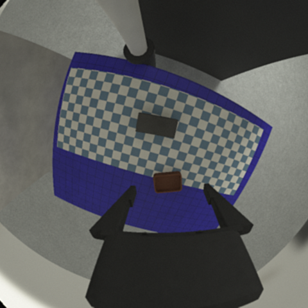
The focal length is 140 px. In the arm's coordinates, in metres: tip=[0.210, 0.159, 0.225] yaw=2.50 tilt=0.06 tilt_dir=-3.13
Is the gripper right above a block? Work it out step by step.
Block: pixel (156, 125)
Spot straight below the gripper: (163, 138)
Error right in the picture ≈ -0.017 m
Error up in the picture ≈ 0.042 m
Picture right, in the arm's axes = (cos(yaw), sin(yaw)) = (cos(2.50), sin(2.50)) = (-0.801, 0.598)
Picture up, in the arm's axes = (-sin(yaw), cos(yaw)) = (-0.598, -0.801)
Move = error right × picture right + error up × picture up = -0.017 × (-0.801, 0.598) + 0.042 × (-0.598, -0.801) = (-0.011, -0.044) m
New position = tip + move = (0.210, 0.159) + (-0.011, -0.044) = (0.199, 0.115) m
Distance to move = √((-0.011)² + (-0.044)²) = 0.045 m
Lined up (within 0.02 m)? 0.045 ≥ 0.02, so no
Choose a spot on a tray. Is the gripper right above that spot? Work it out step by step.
Tray: pixel (167, 181)
Spot straight below the gripper: (163, 138)
Error right in the picture ≈ 0.011 m
Error up in the picture ≈ -0.144 m
Picture right, in the arm's axes = (cos(yaw), sin(yaw)) = (cos(2.50), sin(2.50)) = (-0.801, 0.598)
Picture up, in the arm's axes = (-sin(yaw), cos(yaw)) = (-0.598, -0.801)
Move = error right × picture right + error up × picture up = 0.011 × (-0.801, 0.598) + (-0.144) × (-0.598, -0.801) = (0.077, 0.122) m
New position = tip + move = (0.210, 0.159) + (0.077, 0.122) = (0.287, 0.281) m
Distance to move = √(0.077² + 0.122²) = 0.144 m
Lined up (within 0.02 m)? 0.144 ≥ 0.02, so no
